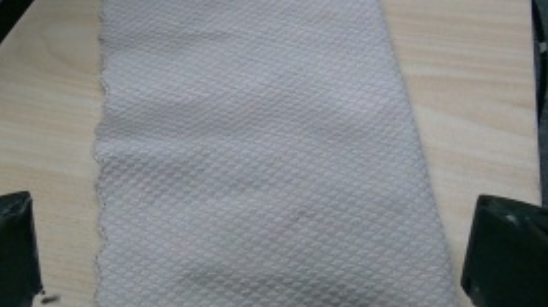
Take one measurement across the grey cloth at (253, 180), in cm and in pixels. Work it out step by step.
Actual size ≈ 12.6 cm
Edge pixels: (98, 180), (428, 180)
Size in the image = 428 - 98 = 330 px
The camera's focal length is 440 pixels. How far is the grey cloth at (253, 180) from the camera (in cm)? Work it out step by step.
Depth = focal length · actual size / size in the image = 440 · 12.6 / 330 = 16.8 cm
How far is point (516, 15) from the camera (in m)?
0.188
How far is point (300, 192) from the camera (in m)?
0.167
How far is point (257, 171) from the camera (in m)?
0.172
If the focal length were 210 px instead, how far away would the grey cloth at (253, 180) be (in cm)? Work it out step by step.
Depth = focal length · actual size / size in the image = 210 · 12.6 / 330 = 8.0 cm
